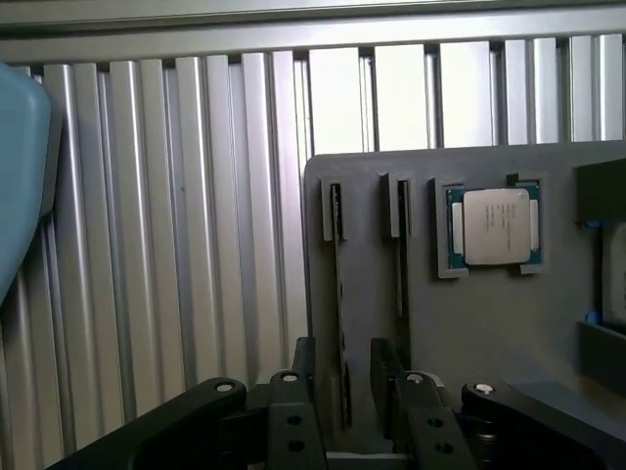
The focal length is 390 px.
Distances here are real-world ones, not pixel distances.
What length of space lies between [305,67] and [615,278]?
0.217 metres

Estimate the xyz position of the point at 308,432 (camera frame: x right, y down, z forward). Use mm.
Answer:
(-1, 40, 80)

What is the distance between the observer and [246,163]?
0.237 metres

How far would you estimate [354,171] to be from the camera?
228mm

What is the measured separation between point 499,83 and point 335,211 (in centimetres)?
13.5

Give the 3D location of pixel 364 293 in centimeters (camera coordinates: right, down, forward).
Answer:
(3.1, 3.2, 23.0)

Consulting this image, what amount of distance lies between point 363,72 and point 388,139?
0.044 m

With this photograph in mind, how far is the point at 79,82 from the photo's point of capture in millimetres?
232

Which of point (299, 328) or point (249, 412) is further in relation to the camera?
point (299, 328)

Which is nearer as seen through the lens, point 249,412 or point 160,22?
point 249,412

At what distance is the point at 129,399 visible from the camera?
0.790 ft

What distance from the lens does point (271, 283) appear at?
0.237 meters

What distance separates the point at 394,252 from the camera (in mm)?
229

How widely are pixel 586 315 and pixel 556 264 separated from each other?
36 mm

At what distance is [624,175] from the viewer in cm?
19.2

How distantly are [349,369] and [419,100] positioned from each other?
168 mm

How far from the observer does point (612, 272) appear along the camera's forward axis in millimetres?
215

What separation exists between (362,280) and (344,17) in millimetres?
161

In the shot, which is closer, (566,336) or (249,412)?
(249,412)

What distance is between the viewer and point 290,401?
0.095 meters

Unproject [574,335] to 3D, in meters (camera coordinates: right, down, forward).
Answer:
(0.159, 0.058, 0.231)
